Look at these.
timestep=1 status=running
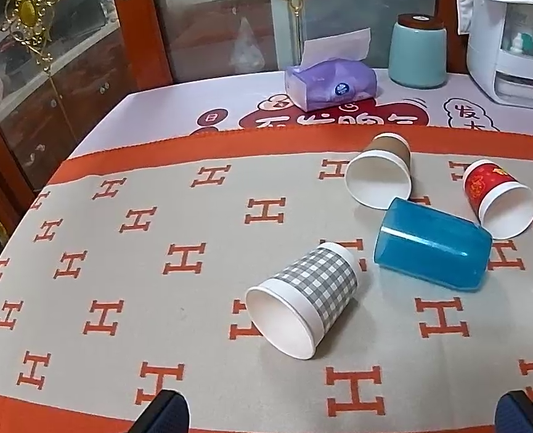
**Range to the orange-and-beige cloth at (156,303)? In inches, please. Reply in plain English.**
Maybe 15.0 inches.

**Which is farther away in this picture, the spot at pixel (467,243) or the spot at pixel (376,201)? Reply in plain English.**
The spot at pixel (376,201) is further away.

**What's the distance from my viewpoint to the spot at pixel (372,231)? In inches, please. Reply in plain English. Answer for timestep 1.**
Its depth is about 15.8 inches.

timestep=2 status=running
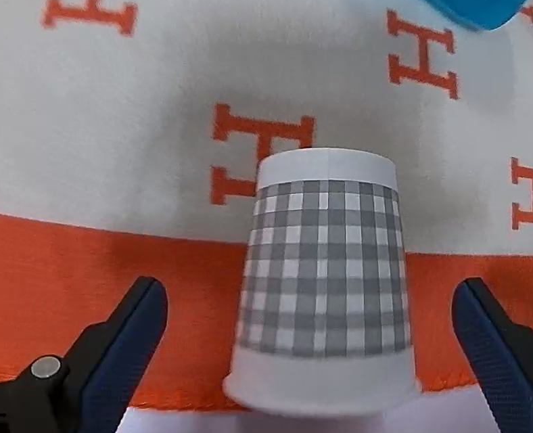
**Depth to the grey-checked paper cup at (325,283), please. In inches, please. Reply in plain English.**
Looks like 4.9 inches.

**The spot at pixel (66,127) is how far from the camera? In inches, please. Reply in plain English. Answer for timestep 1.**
61.6 inches from the camera.

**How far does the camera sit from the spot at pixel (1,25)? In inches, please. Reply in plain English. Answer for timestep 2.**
Roughly 6.0 inches.

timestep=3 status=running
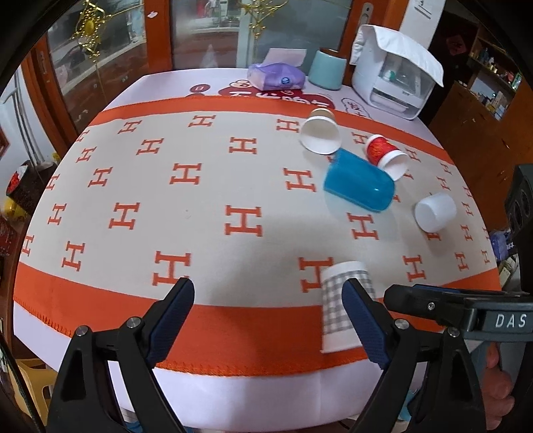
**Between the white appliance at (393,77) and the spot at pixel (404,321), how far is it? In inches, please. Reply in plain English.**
approx 27.4 inches

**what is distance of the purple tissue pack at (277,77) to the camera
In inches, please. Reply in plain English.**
It's 17.0 inches away.

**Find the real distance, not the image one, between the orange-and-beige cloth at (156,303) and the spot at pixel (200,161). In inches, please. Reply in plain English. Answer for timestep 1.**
I get 9.7 inches.

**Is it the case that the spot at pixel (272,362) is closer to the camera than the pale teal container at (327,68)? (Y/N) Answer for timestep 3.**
Y

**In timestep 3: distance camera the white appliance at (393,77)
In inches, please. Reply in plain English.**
16.3 inches, roughly.

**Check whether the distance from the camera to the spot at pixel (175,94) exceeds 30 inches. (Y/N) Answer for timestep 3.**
N

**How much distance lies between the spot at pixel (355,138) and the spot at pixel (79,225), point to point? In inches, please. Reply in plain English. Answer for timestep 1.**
approx 16.6 inches

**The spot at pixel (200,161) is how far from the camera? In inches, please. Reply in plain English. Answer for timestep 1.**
22.0 inches from the camera.

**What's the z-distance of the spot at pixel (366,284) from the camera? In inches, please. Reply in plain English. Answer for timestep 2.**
It's about 5.0 inches away.

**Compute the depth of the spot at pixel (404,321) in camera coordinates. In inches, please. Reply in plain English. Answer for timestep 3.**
Roughly 2.8 inches.

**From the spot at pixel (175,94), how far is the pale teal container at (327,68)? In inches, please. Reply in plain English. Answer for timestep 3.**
About 17.6 inches apart.

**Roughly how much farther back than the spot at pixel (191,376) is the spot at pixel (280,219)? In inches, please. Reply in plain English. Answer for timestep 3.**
Depth difference is 4.2 inches.

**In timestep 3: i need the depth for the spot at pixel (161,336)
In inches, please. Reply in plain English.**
2.7 inches.

